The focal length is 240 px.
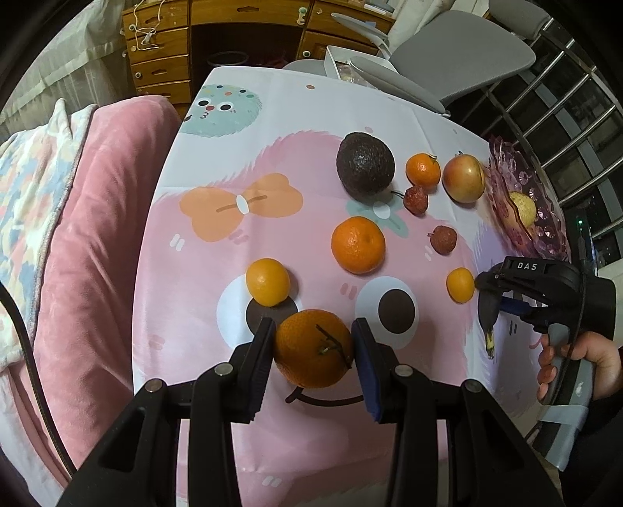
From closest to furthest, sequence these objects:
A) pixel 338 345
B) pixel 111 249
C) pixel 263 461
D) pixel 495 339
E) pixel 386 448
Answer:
pixel 338 345
pixel 263 461
pixel 386 448
pixel 495 339
pixel 111 249

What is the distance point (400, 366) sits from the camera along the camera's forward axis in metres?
0.079

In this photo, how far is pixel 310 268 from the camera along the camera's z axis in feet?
0.664

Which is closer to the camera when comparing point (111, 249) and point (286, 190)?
point (286, 190)

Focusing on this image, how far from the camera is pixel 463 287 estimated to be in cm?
21.1

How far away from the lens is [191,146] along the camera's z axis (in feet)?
0.698

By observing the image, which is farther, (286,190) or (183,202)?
(286,190)

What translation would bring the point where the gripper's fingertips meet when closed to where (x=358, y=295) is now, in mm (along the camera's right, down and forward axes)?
(42, -7, 74)

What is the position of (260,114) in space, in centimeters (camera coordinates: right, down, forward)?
(-6.0, -18.2, 24.7)

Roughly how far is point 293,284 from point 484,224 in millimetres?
300

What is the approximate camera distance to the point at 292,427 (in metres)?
0.159

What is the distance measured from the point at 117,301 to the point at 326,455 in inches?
16.36

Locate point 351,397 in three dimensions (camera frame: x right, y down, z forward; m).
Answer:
(0.035, 0.111, 0.176)

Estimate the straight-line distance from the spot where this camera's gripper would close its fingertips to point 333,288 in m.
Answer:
0.075

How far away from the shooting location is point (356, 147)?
0.193m

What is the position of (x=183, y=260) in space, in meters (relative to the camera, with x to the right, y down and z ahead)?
(-0.104, -0.003, 0.179)

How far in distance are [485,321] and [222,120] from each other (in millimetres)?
389

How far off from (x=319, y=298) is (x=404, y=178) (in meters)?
0.185

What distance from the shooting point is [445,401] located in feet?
0.209

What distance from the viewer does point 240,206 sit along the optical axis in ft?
0.672

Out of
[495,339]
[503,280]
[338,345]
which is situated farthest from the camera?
[495,339]

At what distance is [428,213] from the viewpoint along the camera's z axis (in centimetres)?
25.7

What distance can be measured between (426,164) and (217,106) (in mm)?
265

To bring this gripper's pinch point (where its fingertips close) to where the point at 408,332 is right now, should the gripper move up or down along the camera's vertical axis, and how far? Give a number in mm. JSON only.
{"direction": "down", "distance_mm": 29}

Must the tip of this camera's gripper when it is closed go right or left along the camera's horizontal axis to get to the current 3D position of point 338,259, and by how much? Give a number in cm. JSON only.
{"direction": "right", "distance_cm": 2.3}

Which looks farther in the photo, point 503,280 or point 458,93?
point 458,93

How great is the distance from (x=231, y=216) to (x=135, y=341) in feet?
0.449
